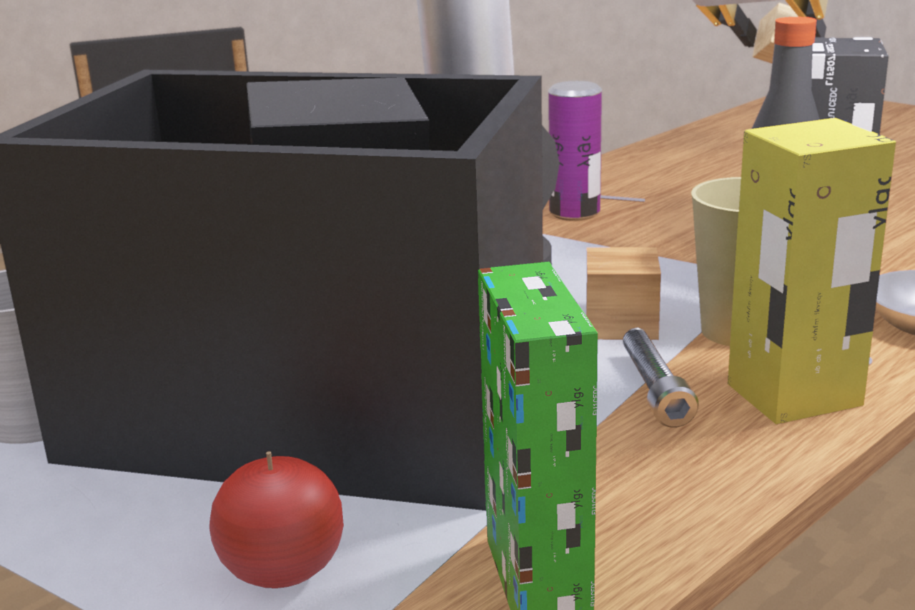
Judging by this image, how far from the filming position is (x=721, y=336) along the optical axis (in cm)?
86.9

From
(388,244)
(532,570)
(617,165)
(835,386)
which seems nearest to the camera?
(532,570)

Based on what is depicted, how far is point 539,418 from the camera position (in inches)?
20.47

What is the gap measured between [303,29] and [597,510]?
3.441 metres

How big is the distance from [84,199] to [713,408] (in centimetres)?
43.7

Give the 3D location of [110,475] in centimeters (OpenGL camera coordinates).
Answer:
(-22.6, -11.1, -73.2)

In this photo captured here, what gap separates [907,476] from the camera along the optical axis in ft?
7.796

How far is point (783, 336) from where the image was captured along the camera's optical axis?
732 millimetres

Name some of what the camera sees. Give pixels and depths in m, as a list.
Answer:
- bolt (663, 386): 0.754 m

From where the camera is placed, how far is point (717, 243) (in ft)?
2.736

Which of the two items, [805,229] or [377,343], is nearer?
[377,343]

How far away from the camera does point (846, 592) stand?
2.040 m

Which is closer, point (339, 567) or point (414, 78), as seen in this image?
point (339, 567)

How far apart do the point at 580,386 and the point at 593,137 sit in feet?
2.085

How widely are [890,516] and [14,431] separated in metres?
1.916

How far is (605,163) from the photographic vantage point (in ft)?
4.349

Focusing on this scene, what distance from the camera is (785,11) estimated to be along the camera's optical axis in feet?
3.586

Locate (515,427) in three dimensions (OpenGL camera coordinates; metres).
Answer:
(0.027, -0.057, -0.524)
